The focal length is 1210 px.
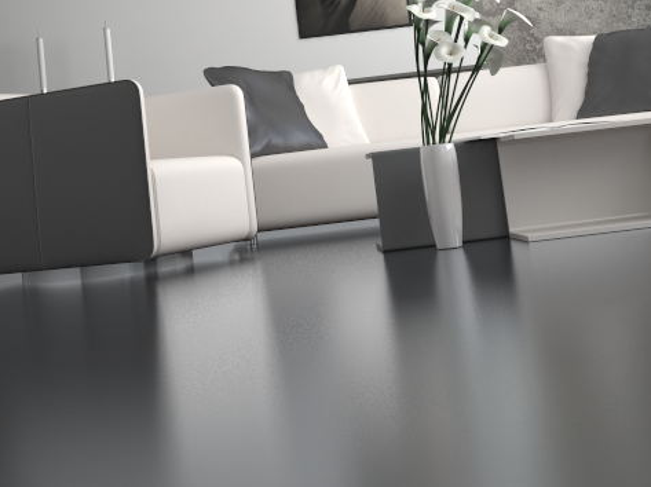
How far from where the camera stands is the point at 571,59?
5957mm

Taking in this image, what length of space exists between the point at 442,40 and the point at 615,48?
2.51 metres

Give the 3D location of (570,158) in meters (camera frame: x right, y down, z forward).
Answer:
(0.78, -0.27, 3.86)

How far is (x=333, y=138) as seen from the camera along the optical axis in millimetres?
5814

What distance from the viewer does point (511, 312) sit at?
6.58 ft

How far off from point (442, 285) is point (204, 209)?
1.94 meters

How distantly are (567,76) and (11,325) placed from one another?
3.76 m

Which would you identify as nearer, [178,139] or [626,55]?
[178,139]

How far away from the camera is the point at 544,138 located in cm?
385

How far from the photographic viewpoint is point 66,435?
4.58ft

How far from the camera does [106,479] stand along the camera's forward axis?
1.16m

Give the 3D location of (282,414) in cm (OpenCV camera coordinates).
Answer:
(-5, 18, 137)

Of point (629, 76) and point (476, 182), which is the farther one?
point (629, 76)

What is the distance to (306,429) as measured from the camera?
1.27 metres

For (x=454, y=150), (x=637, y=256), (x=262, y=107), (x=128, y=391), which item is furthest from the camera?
(x=262, y=107)

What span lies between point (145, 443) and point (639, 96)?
467 centimetres

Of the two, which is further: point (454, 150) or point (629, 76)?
point (629, 76)

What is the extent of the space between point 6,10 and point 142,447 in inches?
275

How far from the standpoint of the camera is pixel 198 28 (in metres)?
7.78

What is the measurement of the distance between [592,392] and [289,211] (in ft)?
13.5

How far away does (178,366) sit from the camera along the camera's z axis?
6.04ft

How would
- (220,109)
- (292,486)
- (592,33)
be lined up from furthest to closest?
(592,33)
(220,109)
(292,486)

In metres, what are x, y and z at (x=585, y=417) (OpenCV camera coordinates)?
(0.24, 0.16, 1.18)
